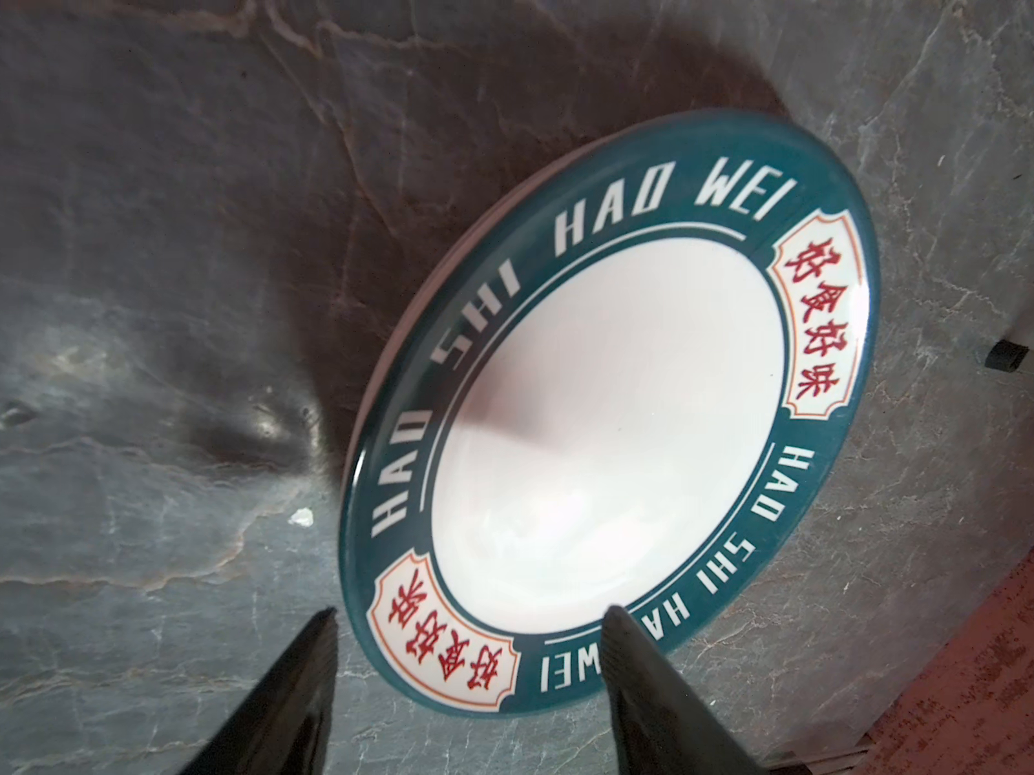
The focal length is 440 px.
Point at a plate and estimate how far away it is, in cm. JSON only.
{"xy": [605, 413], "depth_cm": 13.3}
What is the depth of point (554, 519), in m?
0.142
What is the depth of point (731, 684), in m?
0.304
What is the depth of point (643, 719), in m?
0.074
